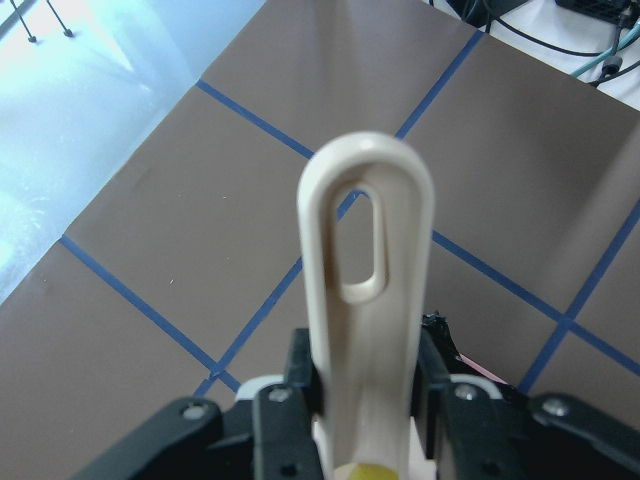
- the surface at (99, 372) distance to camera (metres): 0.466
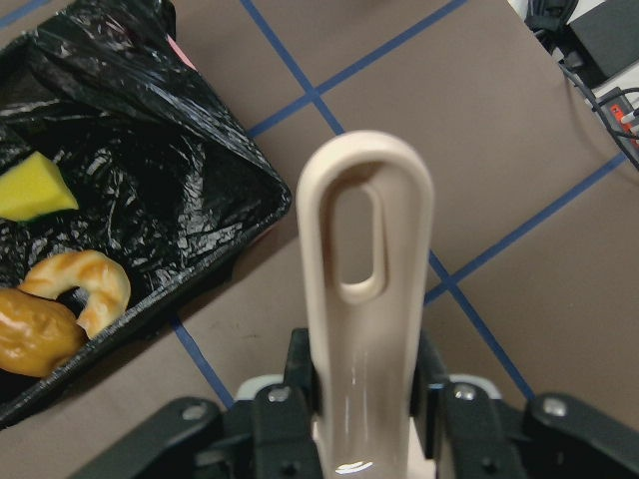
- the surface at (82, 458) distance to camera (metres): 0.424
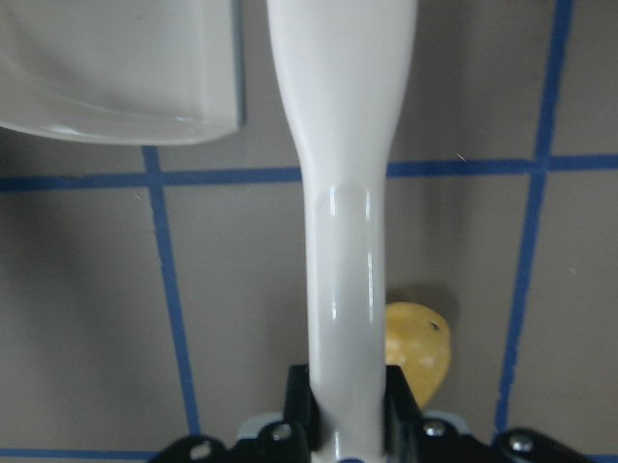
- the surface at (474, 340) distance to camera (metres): 0.316
